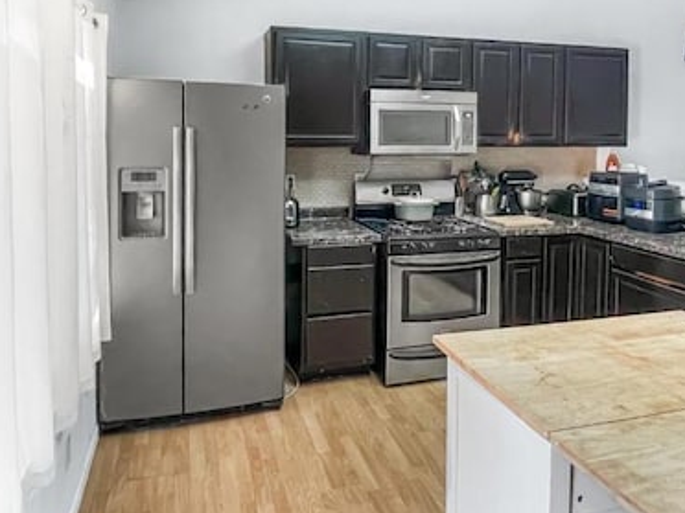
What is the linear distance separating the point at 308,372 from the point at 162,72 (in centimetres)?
202

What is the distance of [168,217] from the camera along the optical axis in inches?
147

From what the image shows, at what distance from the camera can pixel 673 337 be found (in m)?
2.06

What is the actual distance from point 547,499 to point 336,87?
3.46 metres

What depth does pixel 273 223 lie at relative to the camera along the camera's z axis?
394 centimetres

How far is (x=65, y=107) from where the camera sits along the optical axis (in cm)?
250

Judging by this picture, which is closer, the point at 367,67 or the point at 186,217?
the point at 186,217

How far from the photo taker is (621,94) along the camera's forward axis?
507 cm

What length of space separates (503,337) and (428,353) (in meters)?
2.40

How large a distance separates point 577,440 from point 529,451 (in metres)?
0.22

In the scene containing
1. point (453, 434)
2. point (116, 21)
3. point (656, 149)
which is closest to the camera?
point (453, 434)

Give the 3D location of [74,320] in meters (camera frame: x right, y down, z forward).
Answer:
(-0.85, 0.21, 2.55)

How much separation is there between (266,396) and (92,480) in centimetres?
99

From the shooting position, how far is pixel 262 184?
3888mm

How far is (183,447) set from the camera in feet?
11.8

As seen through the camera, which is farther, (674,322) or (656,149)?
(656,149)

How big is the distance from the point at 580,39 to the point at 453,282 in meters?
2.14

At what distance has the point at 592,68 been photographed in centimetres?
499

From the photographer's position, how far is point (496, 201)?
5105mm

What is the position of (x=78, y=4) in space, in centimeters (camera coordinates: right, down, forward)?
(-89, -86, 275)

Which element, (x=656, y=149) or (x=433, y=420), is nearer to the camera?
(x=433, y=420)

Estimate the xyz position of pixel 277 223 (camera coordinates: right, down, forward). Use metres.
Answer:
(-0.32, -0.17, 3.96)

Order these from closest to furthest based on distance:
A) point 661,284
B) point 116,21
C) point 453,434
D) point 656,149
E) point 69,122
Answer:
point 453,434 → point 69,122 → point 661,284 → point 116,21 → point 656,149
